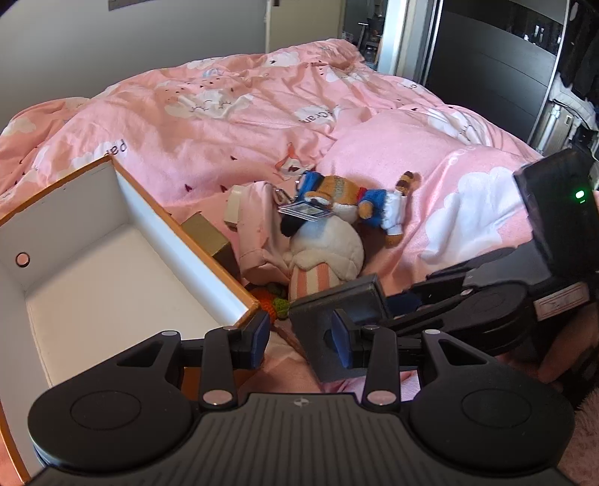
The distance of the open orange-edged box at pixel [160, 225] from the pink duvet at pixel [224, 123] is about 14.8 inches.
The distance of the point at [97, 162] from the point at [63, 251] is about 5.4 inches.
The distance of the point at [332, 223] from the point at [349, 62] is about 45.9 inches.
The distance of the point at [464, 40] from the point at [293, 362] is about 84.3 inches.
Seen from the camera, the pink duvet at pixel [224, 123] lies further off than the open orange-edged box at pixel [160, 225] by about 11.1 inches.
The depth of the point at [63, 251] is 11.4 inches.
